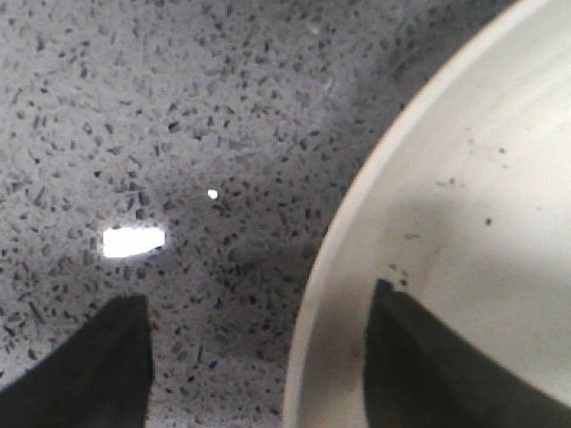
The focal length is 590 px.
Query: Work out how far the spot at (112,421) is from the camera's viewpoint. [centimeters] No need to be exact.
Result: ~9 centimeters
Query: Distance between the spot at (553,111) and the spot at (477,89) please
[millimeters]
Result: ~20 millimeters
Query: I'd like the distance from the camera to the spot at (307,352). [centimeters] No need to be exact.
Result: ~12 centimeters
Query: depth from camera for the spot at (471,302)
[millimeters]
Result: ~135 millimeters
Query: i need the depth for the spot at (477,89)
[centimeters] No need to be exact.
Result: ~12 centimeters
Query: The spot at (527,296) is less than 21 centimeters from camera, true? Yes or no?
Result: Yes
